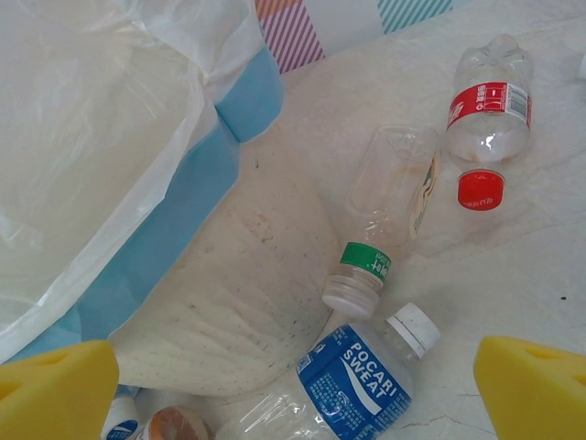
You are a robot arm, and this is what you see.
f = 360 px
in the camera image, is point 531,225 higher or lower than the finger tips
higher
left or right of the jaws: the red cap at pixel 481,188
right
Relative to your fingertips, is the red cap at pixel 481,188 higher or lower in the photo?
higher
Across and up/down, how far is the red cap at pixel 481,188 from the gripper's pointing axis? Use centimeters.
right 13.9, down 2.2
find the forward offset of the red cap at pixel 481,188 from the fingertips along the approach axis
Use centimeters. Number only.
17.9
